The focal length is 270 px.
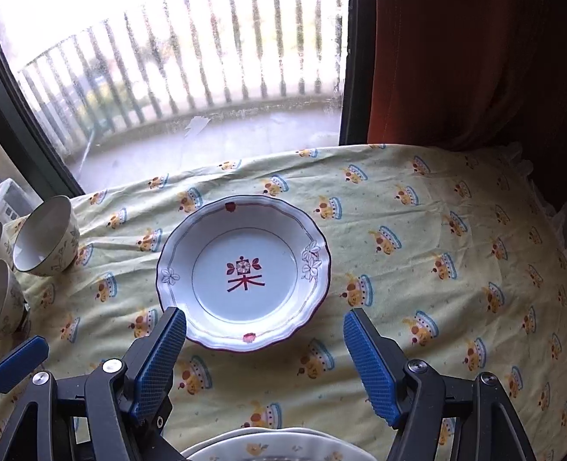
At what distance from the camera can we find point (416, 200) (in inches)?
13.26

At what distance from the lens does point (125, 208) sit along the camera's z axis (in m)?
0.35

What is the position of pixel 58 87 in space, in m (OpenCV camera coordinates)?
(-0.473, -0.322, 0.360)

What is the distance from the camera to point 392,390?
0.07m

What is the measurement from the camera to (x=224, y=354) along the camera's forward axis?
0.763 ft

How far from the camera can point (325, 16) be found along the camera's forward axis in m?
0.39

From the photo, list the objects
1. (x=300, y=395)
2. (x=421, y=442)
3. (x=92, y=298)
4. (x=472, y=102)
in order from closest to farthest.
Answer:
(x=421, y=442) < (x=300, y=395) < (x=92, y=298) < (x=472, y=102)

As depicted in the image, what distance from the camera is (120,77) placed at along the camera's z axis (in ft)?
1.34

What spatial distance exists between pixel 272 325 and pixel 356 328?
136 millimetres

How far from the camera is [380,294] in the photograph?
26.6 cm

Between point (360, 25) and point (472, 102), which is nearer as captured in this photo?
point (472, 102)

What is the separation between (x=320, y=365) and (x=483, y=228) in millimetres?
299

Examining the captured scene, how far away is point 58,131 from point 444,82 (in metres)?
0.79

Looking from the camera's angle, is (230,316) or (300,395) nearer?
(300,395)

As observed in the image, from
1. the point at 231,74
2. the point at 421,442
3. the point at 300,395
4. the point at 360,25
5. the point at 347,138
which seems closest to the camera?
the point at 421,442

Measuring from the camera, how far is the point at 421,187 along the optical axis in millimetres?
351

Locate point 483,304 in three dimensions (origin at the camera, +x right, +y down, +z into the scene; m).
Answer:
(0.238, 0.082, 0.241)

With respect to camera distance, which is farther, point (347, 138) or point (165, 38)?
point (347, 138)

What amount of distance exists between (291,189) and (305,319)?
18.8cm

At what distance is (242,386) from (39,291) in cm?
33.7

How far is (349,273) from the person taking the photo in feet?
0.93

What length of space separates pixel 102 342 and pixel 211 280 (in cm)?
15.4

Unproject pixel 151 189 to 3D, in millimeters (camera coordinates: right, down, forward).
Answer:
(-199, -65, 369)
